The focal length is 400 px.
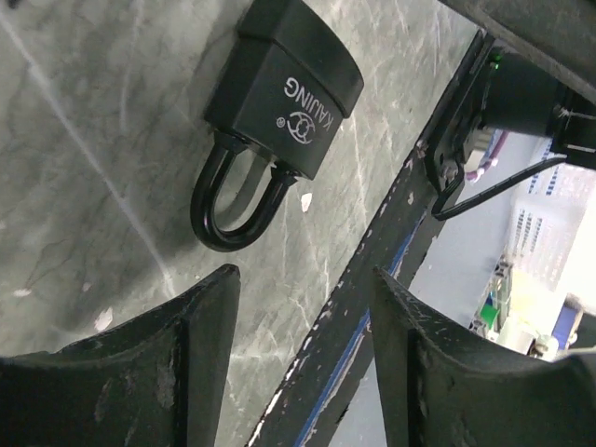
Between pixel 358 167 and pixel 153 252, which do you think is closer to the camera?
pixel 153 252

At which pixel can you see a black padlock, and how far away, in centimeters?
[285,84], 13.6 centimeters

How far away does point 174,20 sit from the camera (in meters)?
0.127

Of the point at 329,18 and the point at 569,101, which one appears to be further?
the point at 569,101

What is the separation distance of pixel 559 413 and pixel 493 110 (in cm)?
33.6

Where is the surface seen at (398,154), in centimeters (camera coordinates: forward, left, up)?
(27.1, -6.8, 4.7)

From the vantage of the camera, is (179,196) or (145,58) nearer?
(145,58)

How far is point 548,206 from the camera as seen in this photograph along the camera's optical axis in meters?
0.568

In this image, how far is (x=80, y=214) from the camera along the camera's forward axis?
12.3 cm

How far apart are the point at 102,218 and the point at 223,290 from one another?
45 mm

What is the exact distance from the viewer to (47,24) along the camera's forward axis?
103 mm

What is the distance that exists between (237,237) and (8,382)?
0.388 ft

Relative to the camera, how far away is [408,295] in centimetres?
11.1

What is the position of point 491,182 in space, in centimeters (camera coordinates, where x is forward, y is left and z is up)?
(45.6, -22.6, 4.7)

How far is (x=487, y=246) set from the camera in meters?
0.590

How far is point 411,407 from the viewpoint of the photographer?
0.078 m

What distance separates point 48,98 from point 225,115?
0.160 feet

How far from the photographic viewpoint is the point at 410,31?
0.234 metres
